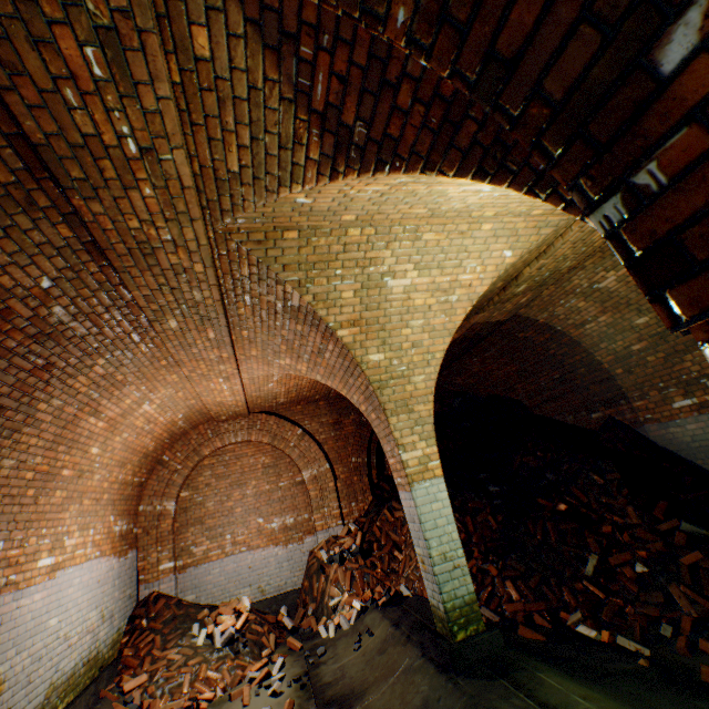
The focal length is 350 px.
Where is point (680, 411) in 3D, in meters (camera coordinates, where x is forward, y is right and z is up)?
(5.86, 5.40, -0.94)

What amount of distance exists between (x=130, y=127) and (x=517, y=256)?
412cm

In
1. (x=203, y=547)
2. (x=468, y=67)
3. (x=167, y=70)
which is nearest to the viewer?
(x=468, y=67)

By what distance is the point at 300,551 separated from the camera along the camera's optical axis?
8.71m

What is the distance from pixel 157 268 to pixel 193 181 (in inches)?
42.0

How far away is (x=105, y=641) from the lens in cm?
589

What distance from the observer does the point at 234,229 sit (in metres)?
3.15

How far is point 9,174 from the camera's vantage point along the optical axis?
2.23 metres

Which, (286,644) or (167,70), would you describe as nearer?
(167,70)

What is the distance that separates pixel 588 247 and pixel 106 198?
5468 millimetres

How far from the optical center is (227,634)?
6367 millimetres

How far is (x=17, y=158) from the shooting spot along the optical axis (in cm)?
218

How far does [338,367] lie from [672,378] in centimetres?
558

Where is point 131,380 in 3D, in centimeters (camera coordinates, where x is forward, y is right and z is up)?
(514, -324, -38)

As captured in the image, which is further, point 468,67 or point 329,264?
point 329,264

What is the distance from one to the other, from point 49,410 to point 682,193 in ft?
18.2

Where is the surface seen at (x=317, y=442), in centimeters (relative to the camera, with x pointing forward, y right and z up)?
(946, -99, -235)

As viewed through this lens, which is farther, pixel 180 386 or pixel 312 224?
pixel 180 386

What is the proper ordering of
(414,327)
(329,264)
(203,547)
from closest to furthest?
(329,264)
(414,327)
(203,547)

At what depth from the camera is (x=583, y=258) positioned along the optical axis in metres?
5.11

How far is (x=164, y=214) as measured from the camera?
2.72 metres

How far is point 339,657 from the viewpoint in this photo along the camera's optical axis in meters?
5.39

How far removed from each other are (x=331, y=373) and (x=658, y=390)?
566 centimetres
